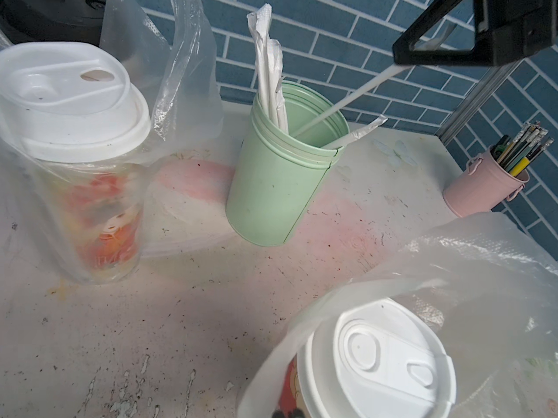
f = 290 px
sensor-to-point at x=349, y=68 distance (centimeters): 63
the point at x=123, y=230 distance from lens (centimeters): 25
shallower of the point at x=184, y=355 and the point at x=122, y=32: point at x=122, y=32
